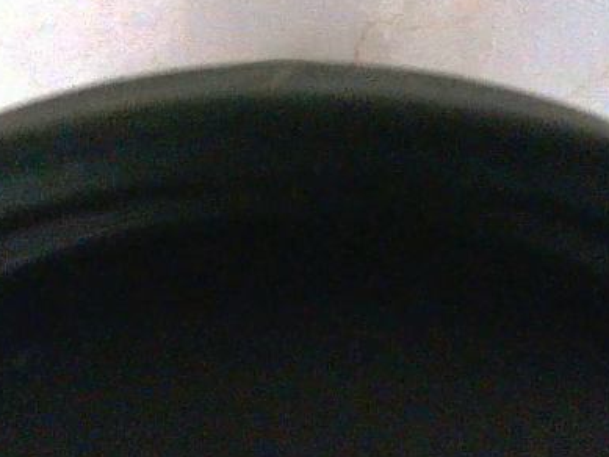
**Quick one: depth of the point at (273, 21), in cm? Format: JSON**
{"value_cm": 12.6}

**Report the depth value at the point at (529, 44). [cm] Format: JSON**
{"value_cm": 13.0}

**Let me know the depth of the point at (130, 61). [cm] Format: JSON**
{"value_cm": 12.8}

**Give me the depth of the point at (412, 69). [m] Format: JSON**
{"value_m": 0.129}

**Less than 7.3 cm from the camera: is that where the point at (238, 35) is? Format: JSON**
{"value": false}

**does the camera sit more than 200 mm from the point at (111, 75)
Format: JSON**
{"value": false}

